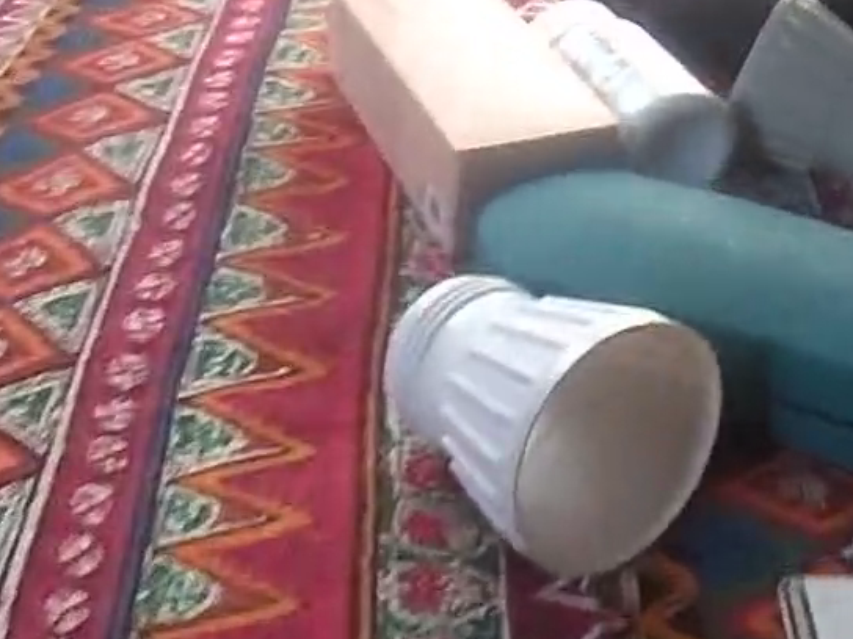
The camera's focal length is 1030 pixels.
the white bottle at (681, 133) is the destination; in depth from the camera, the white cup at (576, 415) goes farther
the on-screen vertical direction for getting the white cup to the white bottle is up
